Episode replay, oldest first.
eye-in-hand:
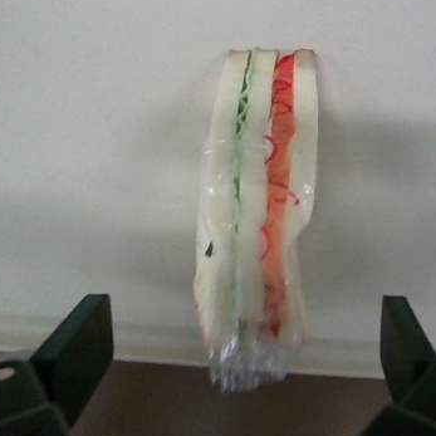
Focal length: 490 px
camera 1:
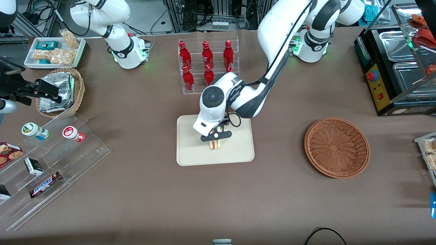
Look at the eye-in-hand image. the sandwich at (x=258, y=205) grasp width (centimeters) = 4.8
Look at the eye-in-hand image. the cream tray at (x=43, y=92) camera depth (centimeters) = 25.6
